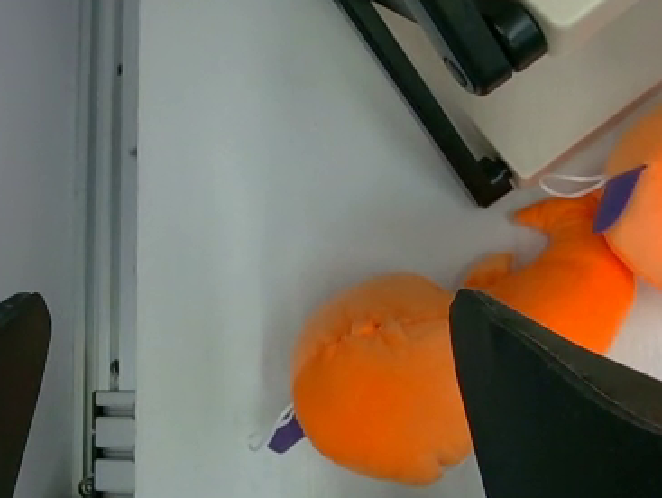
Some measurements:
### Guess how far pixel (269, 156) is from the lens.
48.9 centimeters.

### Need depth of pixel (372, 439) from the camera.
36.0 centimeters.

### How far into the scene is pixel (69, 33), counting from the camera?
56.8 centimeters.

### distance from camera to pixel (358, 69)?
48.4 centimeters.

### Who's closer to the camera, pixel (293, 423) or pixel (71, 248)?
Pixel (293, 423).

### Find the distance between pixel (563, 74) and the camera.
43.1 centimeters.

